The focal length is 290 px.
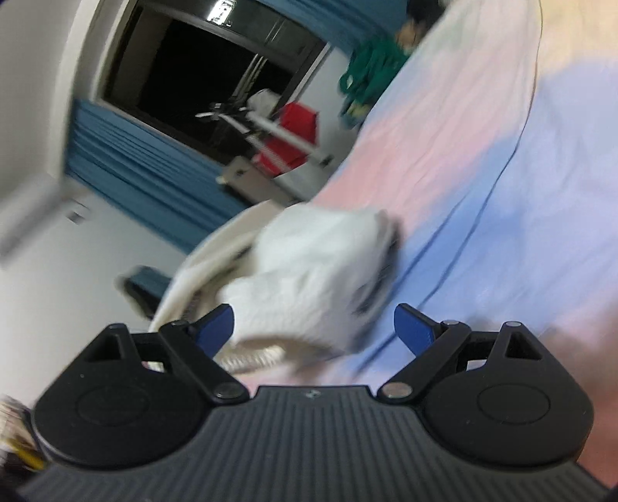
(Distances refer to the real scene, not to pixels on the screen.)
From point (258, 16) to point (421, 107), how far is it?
171.2 centimetres

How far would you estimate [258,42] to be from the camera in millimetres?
1580

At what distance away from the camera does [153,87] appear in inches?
71.74

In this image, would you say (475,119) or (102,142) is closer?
(475,119)

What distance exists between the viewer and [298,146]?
49.57 inches

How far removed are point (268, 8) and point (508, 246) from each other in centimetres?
203.2

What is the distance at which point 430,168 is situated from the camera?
357 mm

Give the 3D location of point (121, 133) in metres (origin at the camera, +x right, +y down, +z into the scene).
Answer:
(-1.501, -0.839, 1.740)

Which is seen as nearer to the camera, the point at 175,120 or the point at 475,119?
the point at 475,119

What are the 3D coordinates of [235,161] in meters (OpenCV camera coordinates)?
(-0.397, -0.397, 1.353)

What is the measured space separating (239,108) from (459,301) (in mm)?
1245

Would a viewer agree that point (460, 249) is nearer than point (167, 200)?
Yes

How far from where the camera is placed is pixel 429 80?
465 mm

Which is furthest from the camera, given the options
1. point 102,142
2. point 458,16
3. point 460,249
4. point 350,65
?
point 102,142

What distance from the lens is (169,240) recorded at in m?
2.28

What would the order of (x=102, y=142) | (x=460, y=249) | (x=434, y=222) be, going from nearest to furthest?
(x=460, y=249) < (x=434, y=222) < (x=102, y=142)

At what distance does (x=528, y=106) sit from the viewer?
221mm

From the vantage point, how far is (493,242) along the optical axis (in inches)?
8.38

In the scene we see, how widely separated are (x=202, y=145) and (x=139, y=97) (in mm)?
745

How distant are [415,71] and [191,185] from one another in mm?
1870

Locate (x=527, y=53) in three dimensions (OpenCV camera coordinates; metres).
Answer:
(0.288, -0.256, 0.247)

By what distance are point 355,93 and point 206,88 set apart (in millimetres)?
1263

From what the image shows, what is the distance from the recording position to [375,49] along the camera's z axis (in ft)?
4.03
